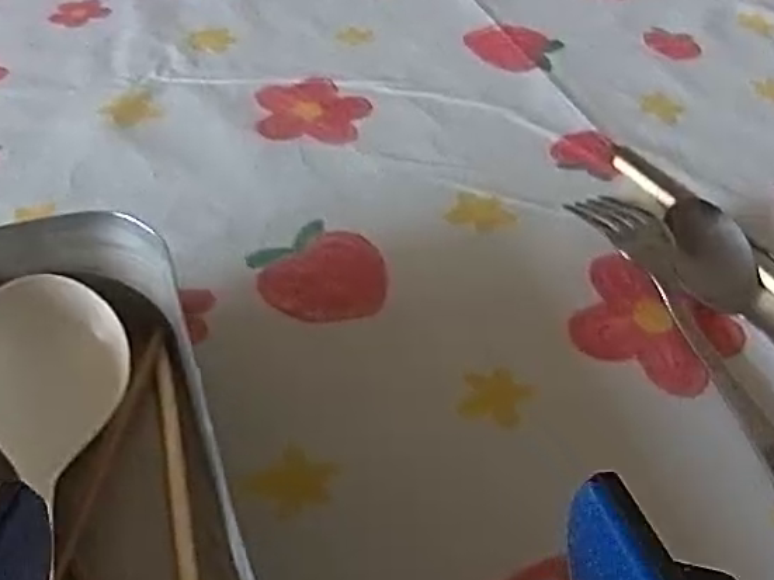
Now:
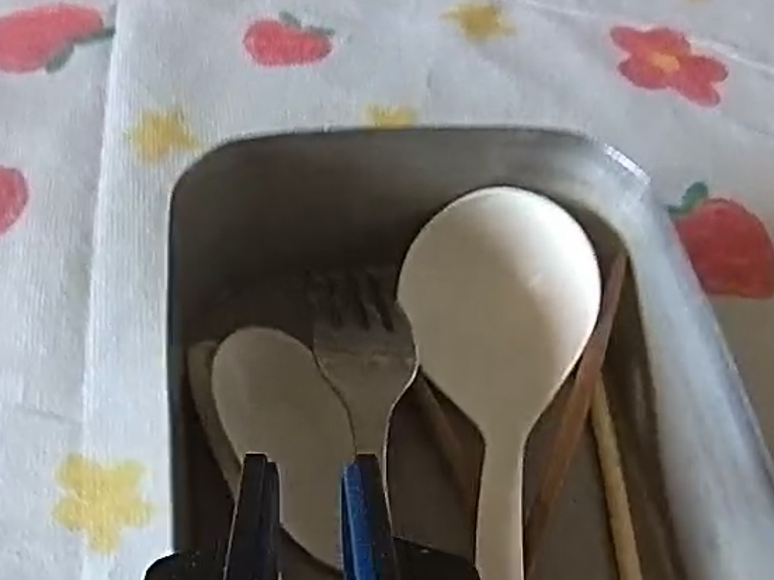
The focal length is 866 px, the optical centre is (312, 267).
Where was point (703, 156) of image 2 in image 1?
[326, 194]
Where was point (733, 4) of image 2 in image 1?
[399, 38]
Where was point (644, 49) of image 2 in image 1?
[287, 103]
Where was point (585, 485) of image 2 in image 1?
[156, 508]
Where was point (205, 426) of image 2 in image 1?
out of view
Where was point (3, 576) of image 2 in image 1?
out of view
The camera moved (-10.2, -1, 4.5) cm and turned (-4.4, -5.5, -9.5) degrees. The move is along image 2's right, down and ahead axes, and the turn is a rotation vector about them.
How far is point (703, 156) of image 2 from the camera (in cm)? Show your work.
In image 1: (326, 194)
Lens distortion: too large to triangulate
Depth by eye ~ 30.2 cm
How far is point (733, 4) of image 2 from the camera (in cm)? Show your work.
In image 1: (399, 38)
Lens distortion: too large to triangulate
Depth by eye ~ 38.3 cm
